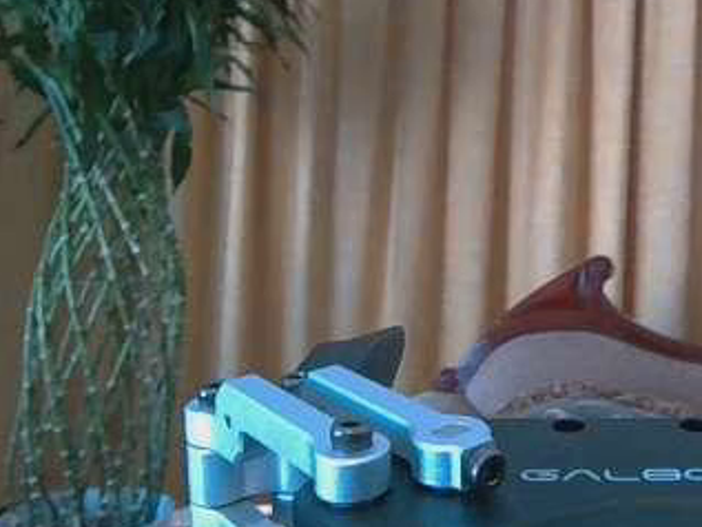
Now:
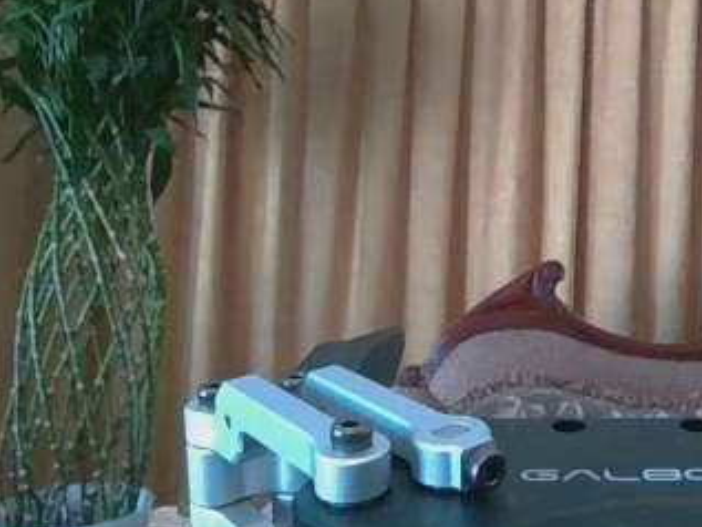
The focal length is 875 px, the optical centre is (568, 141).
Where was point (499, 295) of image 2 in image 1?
[541, 293]
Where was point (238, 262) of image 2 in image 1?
[267, 252]
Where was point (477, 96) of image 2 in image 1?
[519, 76]
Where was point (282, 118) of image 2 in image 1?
[313, 100]
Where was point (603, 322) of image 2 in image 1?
[655, 323]
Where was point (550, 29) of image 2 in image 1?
[598, 4]
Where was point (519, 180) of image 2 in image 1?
[564, 167]
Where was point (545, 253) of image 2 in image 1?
[593, 248]
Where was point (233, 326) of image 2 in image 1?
[263, 320]
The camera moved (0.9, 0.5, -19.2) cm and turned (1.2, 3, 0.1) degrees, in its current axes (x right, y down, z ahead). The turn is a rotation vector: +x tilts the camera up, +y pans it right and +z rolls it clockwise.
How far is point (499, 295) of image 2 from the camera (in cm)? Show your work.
In image 1: (541, 293)
Lens distortion: small
With the camera's turn undone = (541, 293) rotated by (-1.2, -3, -0.1) degrees = (495, 313)
Parallax in y = 313 − 295 = 18 px
Pixels from centre = 313 − 141 = 172 px
Depth = (focal length × move down − pixels from centre × move ahead) ÷ parallax = (875 × 0.5 − 172 × (-19.2)) ÷ 18 = (437.5 − (-3302.4)) ÷ 18 = 3739.9 ÷ 18 = 207.8 cm
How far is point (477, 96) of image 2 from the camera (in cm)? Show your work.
In image 1: (519, 76)
Lens distortion: small
With the camera's turn undone = (519, 76) rotated by (-1.2, -3, -0.1) degrees = (473, 94)
Parallax in x = 473 − 477 = -4 px, too small to triangulate
Depth ≈ 265.6 cm
